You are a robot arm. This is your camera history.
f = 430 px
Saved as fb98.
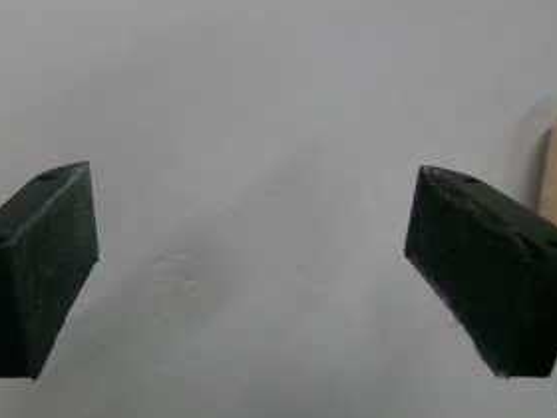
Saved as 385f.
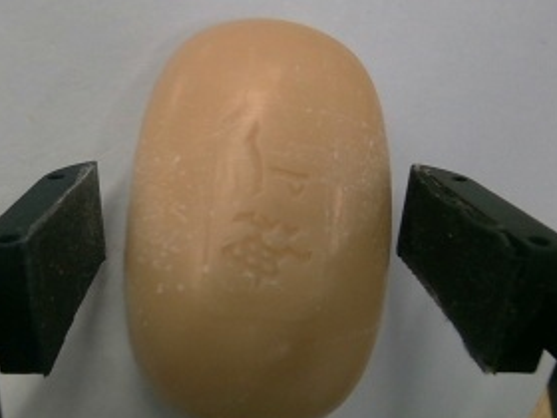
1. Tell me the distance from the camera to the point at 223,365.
8 centimeters
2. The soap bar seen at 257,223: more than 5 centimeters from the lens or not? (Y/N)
Y
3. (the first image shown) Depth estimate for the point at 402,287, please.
15 centimeters
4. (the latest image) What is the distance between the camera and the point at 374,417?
11 centimeters
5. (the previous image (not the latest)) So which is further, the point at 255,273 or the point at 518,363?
The point at 255,273
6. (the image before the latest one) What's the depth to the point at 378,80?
18 centimeters
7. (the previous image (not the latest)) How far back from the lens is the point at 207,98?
16 centimeters
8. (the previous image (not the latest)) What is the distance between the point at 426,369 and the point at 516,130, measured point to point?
11 centimeters
